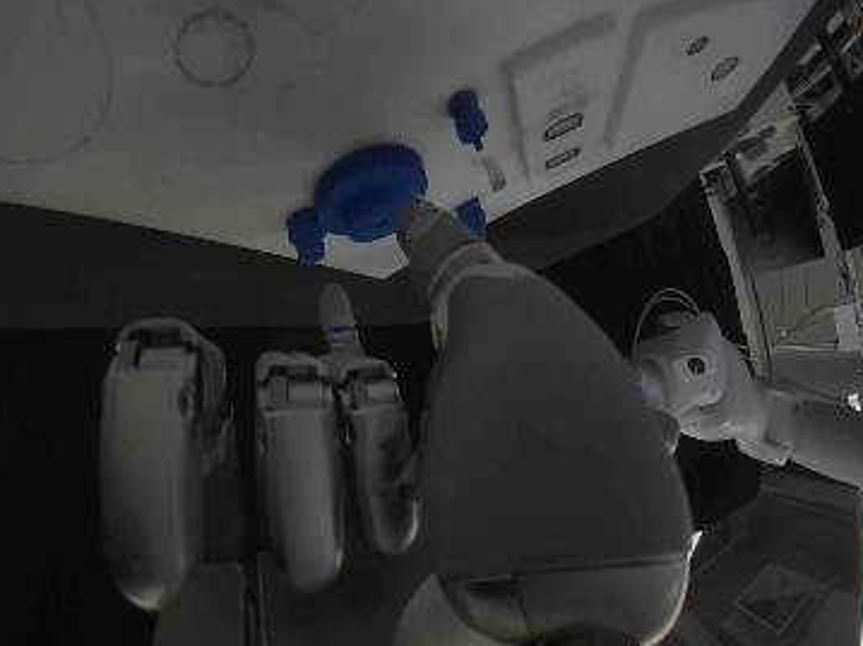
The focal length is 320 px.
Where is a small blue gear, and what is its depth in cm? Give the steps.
Pixel: (359, 198)
Opposite edges: (314, 207), (426, 179)
Size in pixels = sqrt((426 - 314)^2 + (207 - 179)^2) = 115 px
Actual size ≈ 5.8 cm
Depth = focal length * actual size / size in pixels = 320 * 5.8 / 115 = 16.1 cm
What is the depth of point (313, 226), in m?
0.17
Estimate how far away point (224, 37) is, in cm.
6.8
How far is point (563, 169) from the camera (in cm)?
21.4
